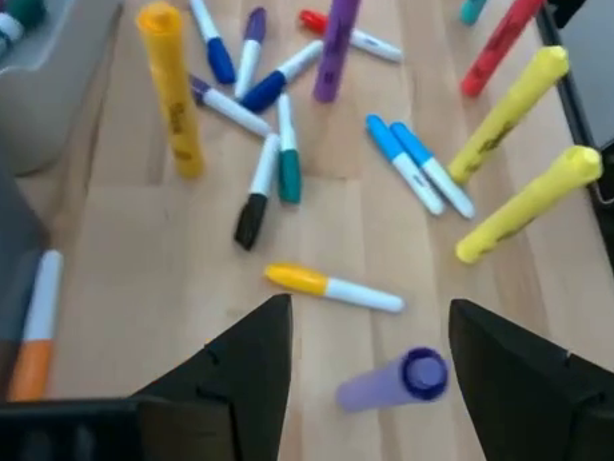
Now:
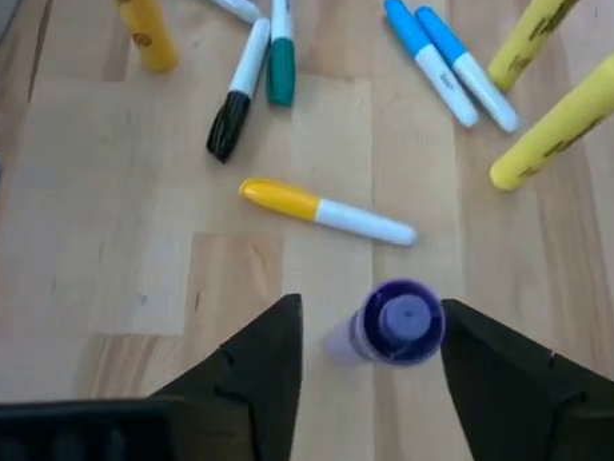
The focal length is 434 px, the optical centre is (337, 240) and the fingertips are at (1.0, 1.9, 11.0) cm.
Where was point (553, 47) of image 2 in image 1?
[495, 150]
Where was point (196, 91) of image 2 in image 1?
[222, 192]
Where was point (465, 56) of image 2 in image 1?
[431, 161]
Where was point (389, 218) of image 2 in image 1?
[382, 291]
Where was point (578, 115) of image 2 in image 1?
[518, 216]
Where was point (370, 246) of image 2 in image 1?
[368, 314]
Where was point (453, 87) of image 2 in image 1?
[423, 185]
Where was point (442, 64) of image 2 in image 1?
[414, 167]
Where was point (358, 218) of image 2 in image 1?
[358, 292]
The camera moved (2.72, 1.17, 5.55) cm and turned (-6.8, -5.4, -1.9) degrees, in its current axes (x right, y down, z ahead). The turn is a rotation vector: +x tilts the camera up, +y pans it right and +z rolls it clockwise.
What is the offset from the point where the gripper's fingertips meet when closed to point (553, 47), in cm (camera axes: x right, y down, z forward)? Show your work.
Match in image 1: (495, 150)
Lens distortion: small
With the camera's turn undone = (495, 150) rotated by (6.8, 5.4, 1.9) degrees = (553, 96)
Shift in y = 96 - 47 = 49 px
Pixels from centre = 96 - 240 = -144 px
Depth = (focal length · move down - pixels from centre · move ahead) / shift = (434 · 1.17 - (-144) · 5.55) / 49 = (507.78 - (-799.2)) / 49 = 1306.98 / 49 = 26.7 cm
Right of the camera ≈ 13.4 cm
Down from the camera ≈ -12.0 cm
Offset = (right, down, depth) - fingertips = (13.4, -12.0, 26.7) - (1.0, 1.9, 11.0) = (12.4, -13.9, 15.7) cm
Between the fingers? no
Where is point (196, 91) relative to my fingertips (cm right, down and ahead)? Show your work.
Match in image 1: (222, 192)
Lens distortion: small
With the camera's turn undone = (222, 192) rotated by (6.8, 5.4, 1.9) degrees = (265, 137)
Shift in x = 265 - 196 = 69 px
Pixels from centre = 265 - 337 = -72 px
Depth = (focal length · move right - pixels from centre · move ahead) / shift = (434 · 2.72 - (-72) · 5.55) / 69 = (1180.48 - (-399.6)) / 69 = 1580.08 / 69 = 22.9 cm
Right of the camera = (x - centre x) · depth / focal length = (196 - 337) · 22.9 / 434 = -7.4 cm
Down from the camera = (y - centre y) · depth / focal length = (91 - 240) · 22.9 / 434 = -7.9 cm
Offset = (right, down, depth) - fingertips = (-7.4, -7.9, 22.9) - (1.0, 1.9, 11.0) = (-8.4, -9.8, 11.9) cm
Between the fingers? no
